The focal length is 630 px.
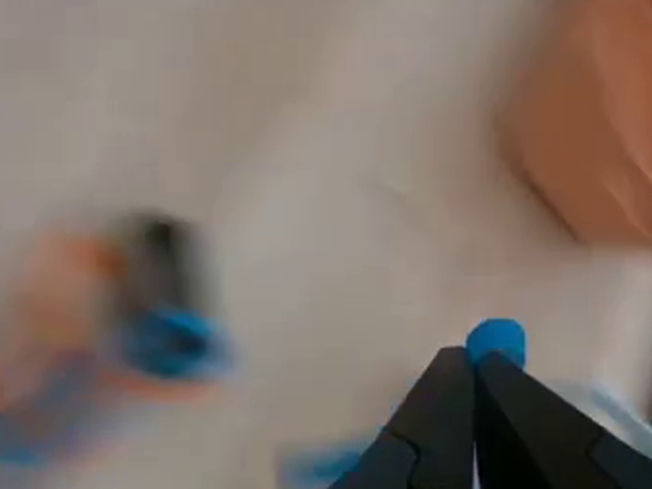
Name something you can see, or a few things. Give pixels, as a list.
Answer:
- blue band (494, 341)

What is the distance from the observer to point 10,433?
20.9 cm

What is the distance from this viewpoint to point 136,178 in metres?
0.23

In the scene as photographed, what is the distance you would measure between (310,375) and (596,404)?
0.12 metres

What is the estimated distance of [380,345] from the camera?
284 millimetres

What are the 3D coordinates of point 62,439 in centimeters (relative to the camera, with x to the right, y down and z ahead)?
(-8.6, 6.5, 21.7)

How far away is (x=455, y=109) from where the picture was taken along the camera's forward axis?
31.4 centimetres

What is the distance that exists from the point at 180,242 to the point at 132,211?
0.064ft

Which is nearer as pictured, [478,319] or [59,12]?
[59,12]

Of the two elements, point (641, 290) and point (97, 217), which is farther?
point (641, 290)

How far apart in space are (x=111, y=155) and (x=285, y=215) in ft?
0.23

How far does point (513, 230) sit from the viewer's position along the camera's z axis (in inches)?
13.06

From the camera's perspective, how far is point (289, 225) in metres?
0.26

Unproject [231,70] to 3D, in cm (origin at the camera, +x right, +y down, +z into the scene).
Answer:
(-3.6, -6.8, 25.4)

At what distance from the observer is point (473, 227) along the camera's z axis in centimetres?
31.6

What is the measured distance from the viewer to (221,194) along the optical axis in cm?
25.0

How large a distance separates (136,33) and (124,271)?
0.279 ft

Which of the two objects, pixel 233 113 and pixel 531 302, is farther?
pixel 531 302
